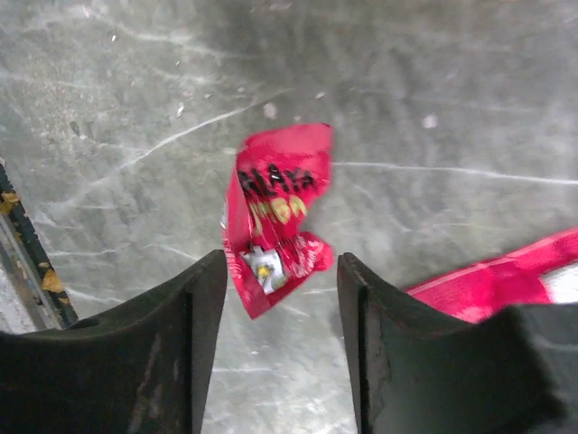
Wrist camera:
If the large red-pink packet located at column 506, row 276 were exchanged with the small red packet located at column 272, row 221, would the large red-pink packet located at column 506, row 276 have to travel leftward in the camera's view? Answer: yes
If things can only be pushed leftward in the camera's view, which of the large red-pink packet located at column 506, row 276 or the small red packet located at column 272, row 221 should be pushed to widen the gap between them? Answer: the small red packet
